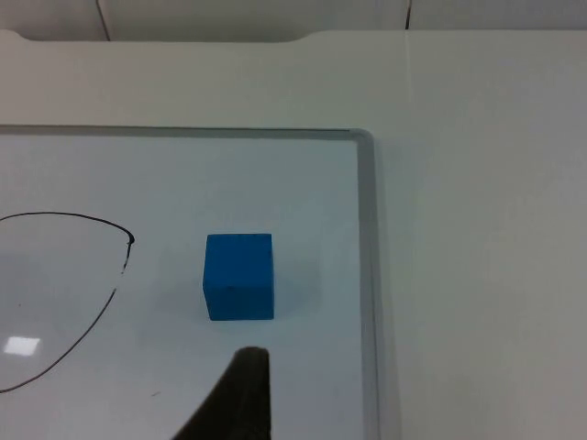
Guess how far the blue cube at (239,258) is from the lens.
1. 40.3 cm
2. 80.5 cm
1
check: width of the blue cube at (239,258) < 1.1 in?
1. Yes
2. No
2
